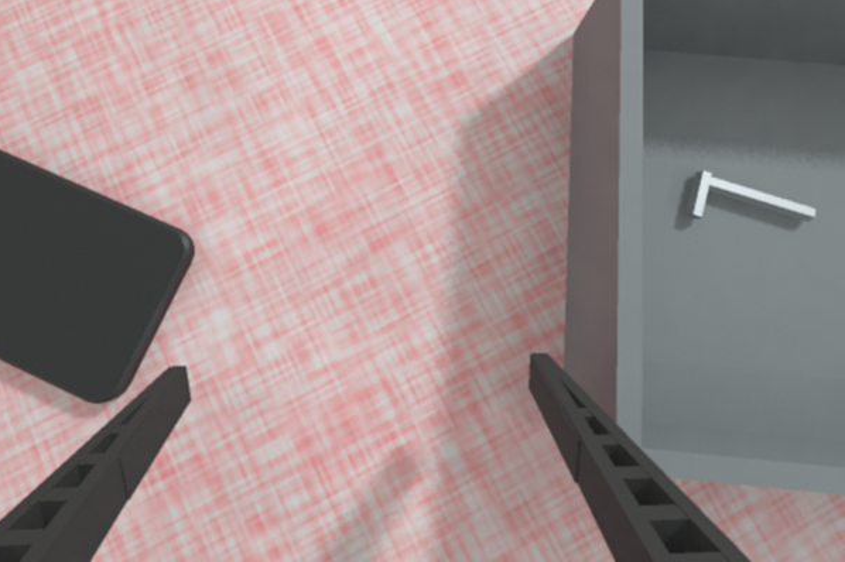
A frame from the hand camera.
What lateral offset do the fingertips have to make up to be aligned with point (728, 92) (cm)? Around 14.8 cm to the right.
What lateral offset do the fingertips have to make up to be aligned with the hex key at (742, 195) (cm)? Around 14.4 cm to the right.
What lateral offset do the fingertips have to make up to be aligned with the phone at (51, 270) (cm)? Around 11.7 cm to the left.
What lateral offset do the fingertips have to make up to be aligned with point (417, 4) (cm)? Around 2.2 cm to the right.
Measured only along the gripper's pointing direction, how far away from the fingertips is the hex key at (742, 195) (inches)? Roughly 1.9 in ahead of the tips.
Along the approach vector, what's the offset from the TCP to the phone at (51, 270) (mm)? The phone at (51, 270): 43 mm.
